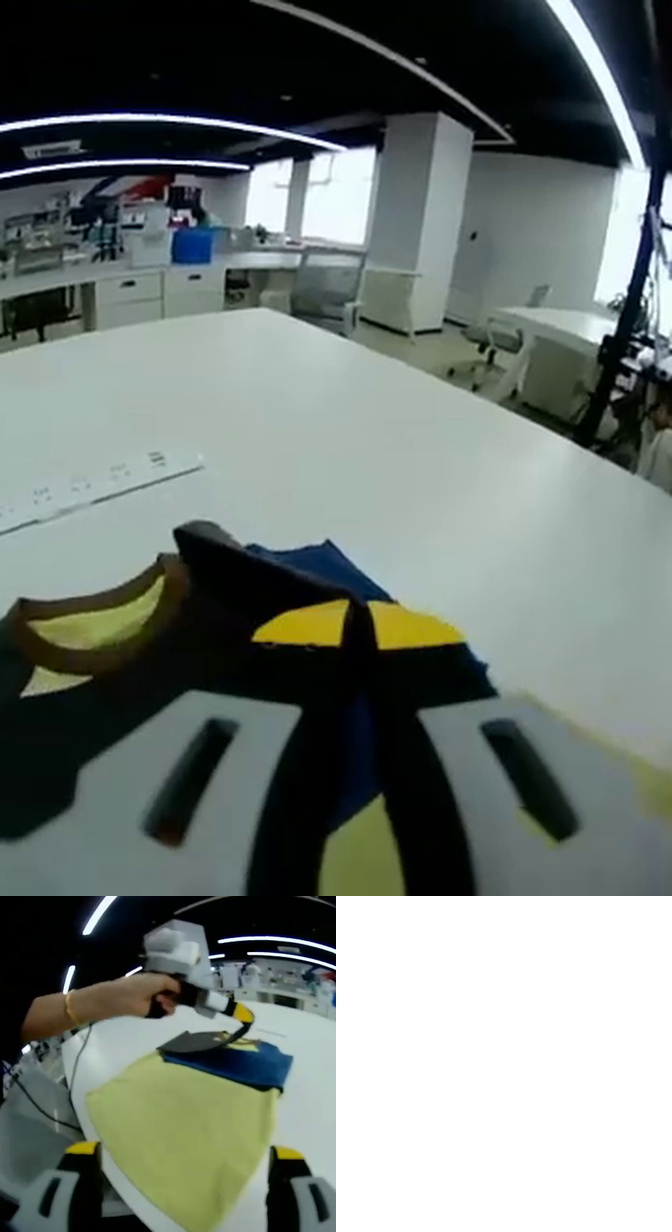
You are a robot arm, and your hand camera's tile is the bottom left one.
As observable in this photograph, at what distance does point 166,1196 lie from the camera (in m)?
0.116

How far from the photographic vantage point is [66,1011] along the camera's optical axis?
16.9cm

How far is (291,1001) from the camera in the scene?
203.5 centimetres

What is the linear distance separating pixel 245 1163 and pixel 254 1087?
0.471ft

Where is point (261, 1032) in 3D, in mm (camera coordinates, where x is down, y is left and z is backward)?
(-113, -310, -418)

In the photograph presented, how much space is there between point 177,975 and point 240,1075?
0.209m

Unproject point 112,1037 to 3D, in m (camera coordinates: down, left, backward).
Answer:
(-0.142, 0.296, -0.738)

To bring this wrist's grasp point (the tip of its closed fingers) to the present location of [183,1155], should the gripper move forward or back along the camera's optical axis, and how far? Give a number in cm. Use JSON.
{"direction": "forward", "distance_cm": 3.9}

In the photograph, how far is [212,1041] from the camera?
1.358ft

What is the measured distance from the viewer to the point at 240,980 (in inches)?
80.11

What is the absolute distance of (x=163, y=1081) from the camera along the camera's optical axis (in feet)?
1.007

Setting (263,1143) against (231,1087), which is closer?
(263,1143)

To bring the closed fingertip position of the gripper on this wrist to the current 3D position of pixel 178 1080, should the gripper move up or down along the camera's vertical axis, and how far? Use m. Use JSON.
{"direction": "up", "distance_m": 0.033}

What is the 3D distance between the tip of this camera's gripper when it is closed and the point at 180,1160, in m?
0.064

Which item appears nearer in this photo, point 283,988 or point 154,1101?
point 154,1101

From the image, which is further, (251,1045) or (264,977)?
(264,977)

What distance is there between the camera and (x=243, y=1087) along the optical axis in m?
0.236

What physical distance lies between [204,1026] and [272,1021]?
0.309 metres

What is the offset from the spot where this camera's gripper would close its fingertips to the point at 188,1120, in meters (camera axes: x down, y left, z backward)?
(0.018, -0.006, -0.087)

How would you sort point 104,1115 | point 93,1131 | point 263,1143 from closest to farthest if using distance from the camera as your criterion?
point 263,1143 → point 93,1131 → point 104,1115

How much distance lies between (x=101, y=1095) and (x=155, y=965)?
0.289 metres

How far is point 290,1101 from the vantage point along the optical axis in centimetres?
17.5

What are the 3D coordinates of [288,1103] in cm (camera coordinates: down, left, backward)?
(6.0, -19.4, -17.3)

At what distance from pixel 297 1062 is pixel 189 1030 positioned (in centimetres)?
38.9

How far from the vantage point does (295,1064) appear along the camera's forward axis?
0.806ft

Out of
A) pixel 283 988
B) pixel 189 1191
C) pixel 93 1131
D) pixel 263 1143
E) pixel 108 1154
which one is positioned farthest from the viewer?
pixel 283 988

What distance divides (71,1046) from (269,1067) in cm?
119.9
